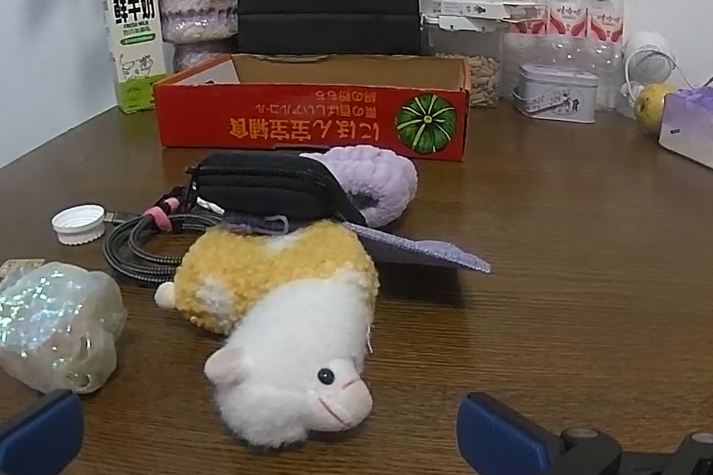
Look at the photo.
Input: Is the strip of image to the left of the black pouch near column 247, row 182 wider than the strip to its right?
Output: No
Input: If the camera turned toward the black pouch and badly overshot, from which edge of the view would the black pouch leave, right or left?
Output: Right
